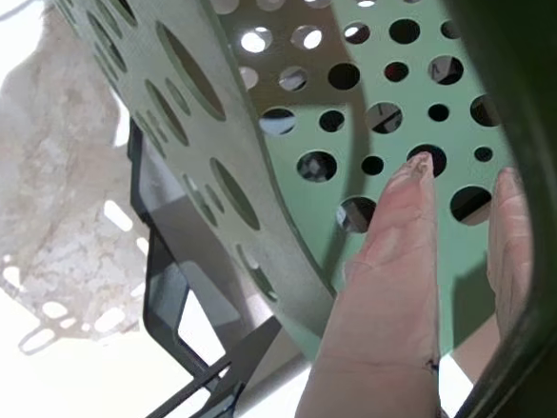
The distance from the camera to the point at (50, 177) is seven hundred ninety-three millimetres.
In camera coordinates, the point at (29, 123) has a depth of seven hundred seventy millimetres.
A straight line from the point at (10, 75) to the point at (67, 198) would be one hundred forty-nine millimetres long.
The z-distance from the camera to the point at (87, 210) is eight hundred twelve millimetres.
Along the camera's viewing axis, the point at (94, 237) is eight hundred twenty-five millimetres out.
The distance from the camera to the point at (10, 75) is seven hundred fifty-two millimetres.
